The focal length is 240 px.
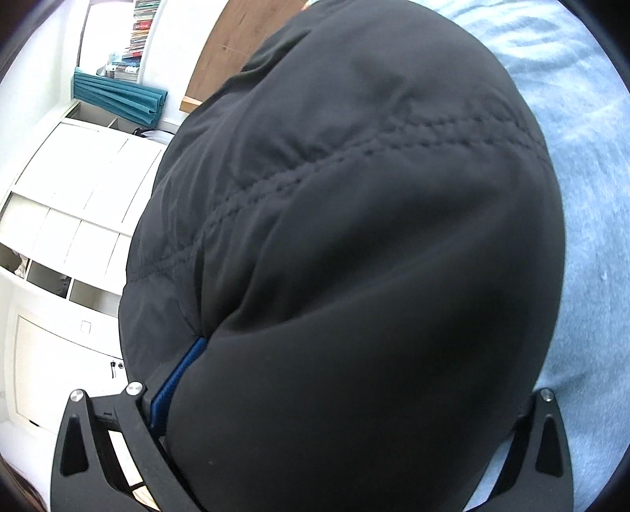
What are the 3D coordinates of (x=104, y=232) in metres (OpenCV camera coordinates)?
(-1.176, -0.183, 0.996)

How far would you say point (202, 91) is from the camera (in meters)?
1.169

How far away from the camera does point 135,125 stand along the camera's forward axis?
1289mm

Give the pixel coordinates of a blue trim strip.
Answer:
(173,386)

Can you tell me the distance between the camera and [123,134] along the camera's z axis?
116.4 centimetres

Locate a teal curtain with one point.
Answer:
[118, 95]

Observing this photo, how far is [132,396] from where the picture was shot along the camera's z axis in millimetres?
57

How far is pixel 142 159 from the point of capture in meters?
1.229

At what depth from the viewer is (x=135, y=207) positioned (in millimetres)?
1137

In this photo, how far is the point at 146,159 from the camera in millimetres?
1252

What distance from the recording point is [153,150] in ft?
4.253
